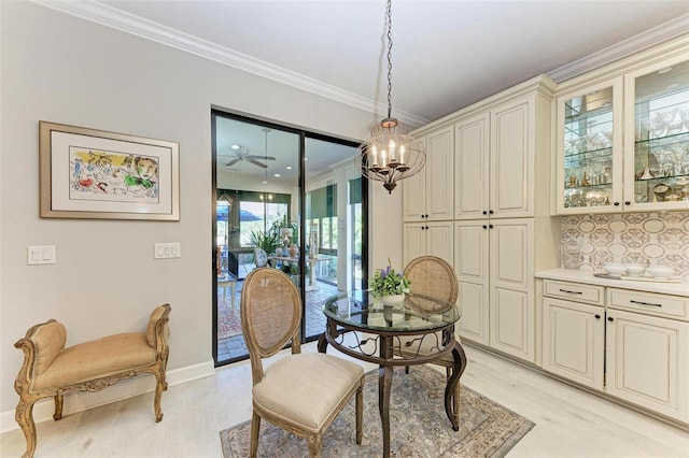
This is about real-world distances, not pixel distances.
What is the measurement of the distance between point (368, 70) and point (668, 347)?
309cm

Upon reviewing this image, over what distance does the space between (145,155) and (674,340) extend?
152 inches

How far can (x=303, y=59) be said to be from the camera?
2.53 metres

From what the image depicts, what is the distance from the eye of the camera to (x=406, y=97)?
10.6 feet

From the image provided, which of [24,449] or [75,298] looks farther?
[75,298]

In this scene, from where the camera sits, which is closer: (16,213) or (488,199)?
(16,213)

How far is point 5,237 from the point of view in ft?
5.65

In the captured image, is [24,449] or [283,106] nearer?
[24,449]

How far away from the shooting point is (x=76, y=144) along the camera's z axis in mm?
1911

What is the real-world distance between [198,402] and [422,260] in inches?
80.7

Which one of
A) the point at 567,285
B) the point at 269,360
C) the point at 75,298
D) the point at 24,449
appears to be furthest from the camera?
the point at 269,360

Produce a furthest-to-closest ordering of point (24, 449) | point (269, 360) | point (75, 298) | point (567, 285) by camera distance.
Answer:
point (269, 360) > point (567, 285) > point (75, 298) > point (24, 449)

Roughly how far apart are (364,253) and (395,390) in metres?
1.73

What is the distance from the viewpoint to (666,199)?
6.60 feet

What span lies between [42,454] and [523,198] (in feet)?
12.3

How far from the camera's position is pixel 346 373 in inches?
60.3

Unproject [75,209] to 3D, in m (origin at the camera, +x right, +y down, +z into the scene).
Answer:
(-1.85, -0.14, 1.90)

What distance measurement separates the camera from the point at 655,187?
6.79 feet

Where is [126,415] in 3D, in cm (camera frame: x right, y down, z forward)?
(-147, 126, 187)

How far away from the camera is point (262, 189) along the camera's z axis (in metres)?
2.89

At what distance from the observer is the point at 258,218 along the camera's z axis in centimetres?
286

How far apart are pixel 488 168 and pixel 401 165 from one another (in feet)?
4.64

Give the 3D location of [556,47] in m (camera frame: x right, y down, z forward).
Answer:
(1.78, -1.53, 2.33)
